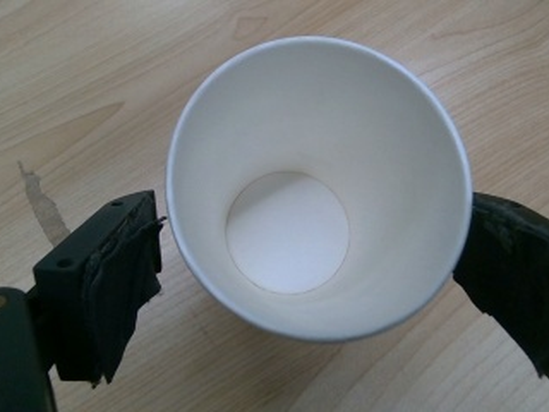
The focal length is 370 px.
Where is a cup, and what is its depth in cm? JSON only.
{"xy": [318, 175], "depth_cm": 16.1}
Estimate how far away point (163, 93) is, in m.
0.177
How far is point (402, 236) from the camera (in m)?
0.095
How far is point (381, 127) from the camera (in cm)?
10.3
